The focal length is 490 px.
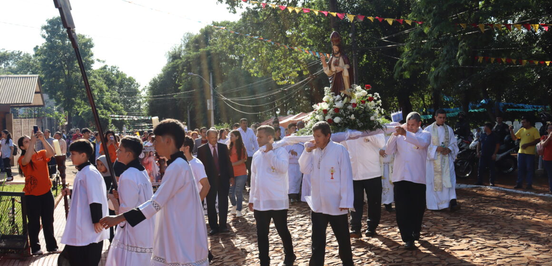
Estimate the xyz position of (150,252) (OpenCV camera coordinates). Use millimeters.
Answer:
(-1220, 1169, 4727)

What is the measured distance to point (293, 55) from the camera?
28.9 meters

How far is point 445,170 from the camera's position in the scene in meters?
9.83

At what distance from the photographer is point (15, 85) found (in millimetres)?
33531

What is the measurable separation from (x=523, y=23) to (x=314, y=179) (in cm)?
1322

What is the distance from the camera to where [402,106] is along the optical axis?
2852 cm

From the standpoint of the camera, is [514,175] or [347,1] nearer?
[514,175]

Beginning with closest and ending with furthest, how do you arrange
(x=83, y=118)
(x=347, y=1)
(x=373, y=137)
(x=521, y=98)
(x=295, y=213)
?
1. (x=373, y=137)
2. (x=295, y=213)
3. (x=521, y=98)
4. (x=347, y=1)
5. (x=83, y=118)

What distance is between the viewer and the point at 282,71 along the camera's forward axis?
96.0 feet

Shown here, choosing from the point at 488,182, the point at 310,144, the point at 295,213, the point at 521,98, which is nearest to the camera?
the point at 310,144

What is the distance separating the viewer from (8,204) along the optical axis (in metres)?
8.28

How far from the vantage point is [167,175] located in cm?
399

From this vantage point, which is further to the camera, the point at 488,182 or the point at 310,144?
the point at 488,182

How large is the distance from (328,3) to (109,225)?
24.1m

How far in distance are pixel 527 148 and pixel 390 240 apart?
25.4ft

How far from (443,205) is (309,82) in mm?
26927

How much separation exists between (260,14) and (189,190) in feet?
78.1

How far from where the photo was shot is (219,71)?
191ft

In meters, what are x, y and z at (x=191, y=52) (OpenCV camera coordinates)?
(-10.72, -10.23, 61.62)

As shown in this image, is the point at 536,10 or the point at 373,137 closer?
the point at 373,137

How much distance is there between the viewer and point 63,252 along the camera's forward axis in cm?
508

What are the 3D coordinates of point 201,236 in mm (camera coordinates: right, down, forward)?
(-635, 882, 4141)

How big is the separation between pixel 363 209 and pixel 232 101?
43.7m
